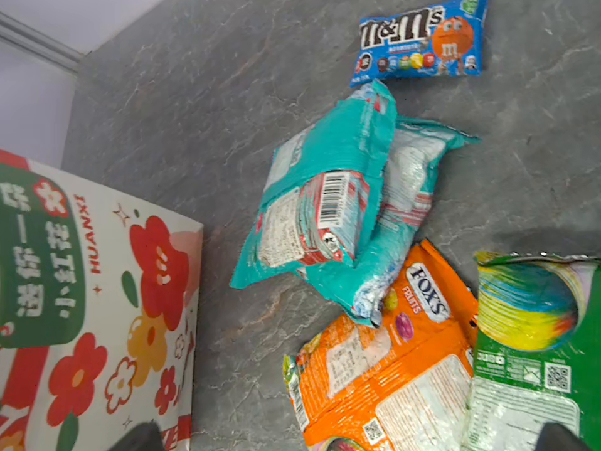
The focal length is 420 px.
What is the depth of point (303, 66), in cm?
42.8
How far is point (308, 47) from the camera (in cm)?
42.9
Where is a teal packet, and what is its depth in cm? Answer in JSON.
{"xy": [351, 286], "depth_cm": 28.5}
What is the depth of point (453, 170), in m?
0.311
